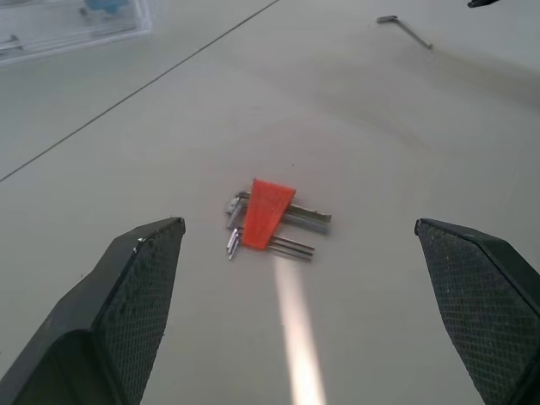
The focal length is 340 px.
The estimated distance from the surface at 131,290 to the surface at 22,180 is 23 cm.
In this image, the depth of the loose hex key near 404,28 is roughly 39 cm.
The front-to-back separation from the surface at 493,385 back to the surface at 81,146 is 19 cm.
